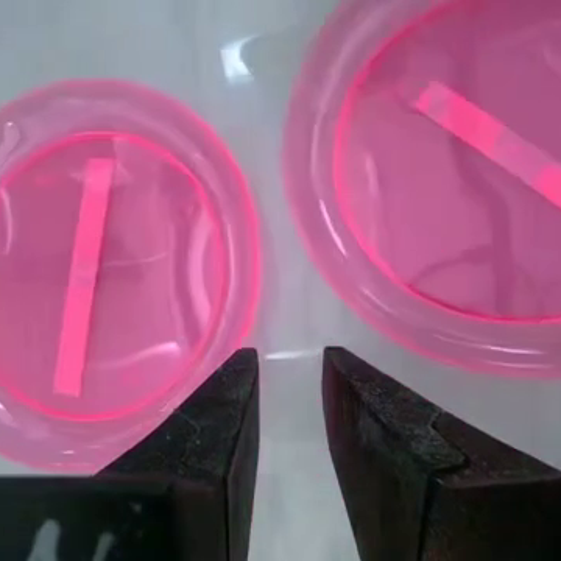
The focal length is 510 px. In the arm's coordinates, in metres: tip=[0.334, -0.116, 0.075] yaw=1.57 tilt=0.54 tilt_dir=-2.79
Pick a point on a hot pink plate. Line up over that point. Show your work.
Hot pink plate: at (83, 270)
Going straight down, the gripper lands at: (316, 369)
Offset right in the image ≈ -0.094 m
Offset up in the image ≈ 0.041 m
Image right, in the arm's axes = (cos(yaw), sin(yaw)) = (cos(1.57), sin(1.57)) = (0.001, 1.000)
Image up, in the arm's axes = (-sin(yaw), cos(yaw)) = (-1.000, 0.001)
Move = offset right × image right + offset up × image up = -0.094 × (0.001, 1.000) + 0.041 × (-1.000, 0.001) = (-0.041, -0.094) m
New position = tip + move = (0.334, -0.116) + (-0.041, -0.094) = (0.293, -0.210) m
Length of the move = √((-0.041)² + (-0.094)²) = 0.103 m
Lined up already (within 0.02 m)? 0.103 ≥ 0.02, so no
